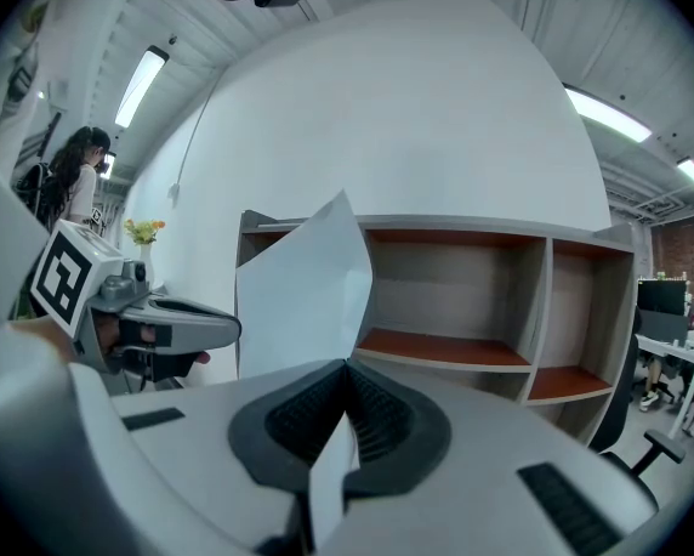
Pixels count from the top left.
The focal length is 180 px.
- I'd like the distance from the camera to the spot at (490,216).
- 0.319 m.
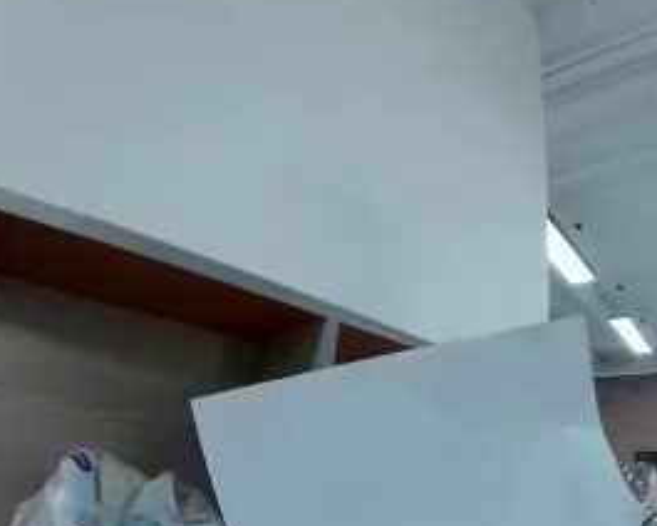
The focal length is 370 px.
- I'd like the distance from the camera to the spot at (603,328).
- 3.255 m.
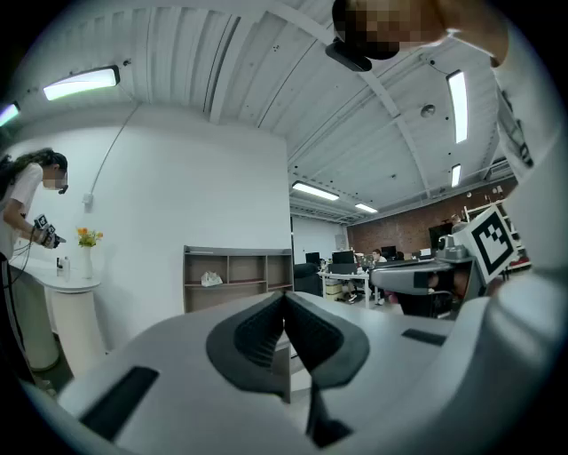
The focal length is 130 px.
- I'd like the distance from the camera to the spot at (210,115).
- 1.075 m.
